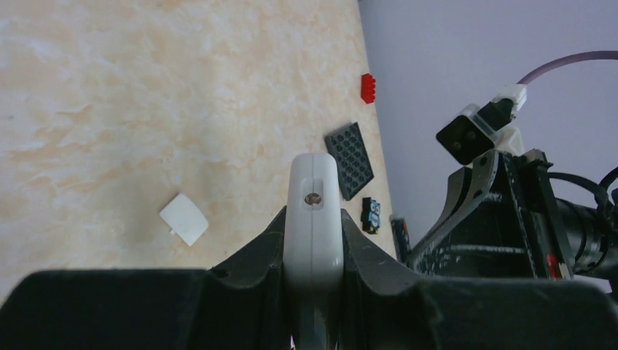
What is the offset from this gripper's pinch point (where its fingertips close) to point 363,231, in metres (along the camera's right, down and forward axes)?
(0.101, 0.097, 0.501)

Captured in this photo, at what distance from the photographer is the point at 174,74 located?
34.8 centimetres

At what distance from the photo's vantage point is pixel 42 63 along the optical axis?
0.827 ft

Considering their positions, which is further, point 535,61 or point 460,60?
point 460,60

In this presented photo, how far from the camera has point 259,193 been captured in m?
0.427

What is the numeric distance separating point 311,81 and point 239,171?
0.253m

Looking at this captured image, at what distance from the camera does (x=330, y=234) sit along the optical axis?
9.0cm

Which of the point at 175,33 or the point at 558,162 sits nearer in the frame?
the point at 175,33

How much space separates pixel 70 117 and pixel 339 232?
0.279 metres

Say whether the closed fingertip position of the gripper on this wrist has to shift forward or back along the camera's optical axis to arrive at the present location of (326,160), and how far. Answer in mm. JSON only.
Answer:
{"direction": "back", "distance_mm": 39}

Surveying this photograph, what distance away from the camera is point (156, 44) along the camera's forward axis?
1.099 ft

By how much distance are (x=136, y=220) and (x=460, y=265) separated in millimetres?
276

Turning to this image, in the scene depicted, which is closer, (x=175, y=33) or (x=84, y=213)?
(x=84, y=213)

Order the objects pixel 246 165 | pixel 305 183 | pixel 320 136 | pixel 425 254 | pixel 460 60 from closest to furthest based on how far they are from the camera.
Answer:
pixel 305 183 < pixel 425 254 < pixel 246 165 < pixel 320 136 < pixel 460 60

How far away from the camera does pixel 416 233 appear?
0.804 meters

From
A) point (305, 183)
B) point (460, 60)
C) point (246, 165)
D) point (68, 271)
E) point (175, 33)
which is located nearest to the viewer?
point (68, 271)

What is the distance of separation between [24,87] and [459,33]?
2.606 ft

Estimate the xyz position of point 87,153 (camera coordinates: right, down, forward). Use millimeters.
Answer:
(-195, -19, 269)

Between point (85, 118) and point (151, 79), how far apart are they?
0.260ft

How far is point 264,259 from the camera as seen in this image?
3.42 inches

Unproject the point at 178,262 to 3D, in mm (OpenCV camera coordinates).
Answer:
(-139, 90, 321)

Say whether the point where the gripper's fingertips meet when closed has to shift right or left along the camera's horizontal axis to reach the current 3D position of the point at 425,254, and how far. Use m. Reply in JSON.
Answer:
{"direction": "right", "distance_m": 0.069}

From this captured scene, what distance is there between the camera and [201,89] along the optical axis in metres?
0.375

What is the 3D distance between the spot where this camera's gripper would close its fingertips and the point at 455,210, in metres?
0.136

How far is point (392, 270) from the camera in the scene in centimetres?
7.9

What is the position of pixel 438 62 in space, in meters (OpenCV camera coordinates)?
(0.302, -0.274, 0.761)

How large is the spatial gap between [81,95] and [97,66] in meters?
0.033
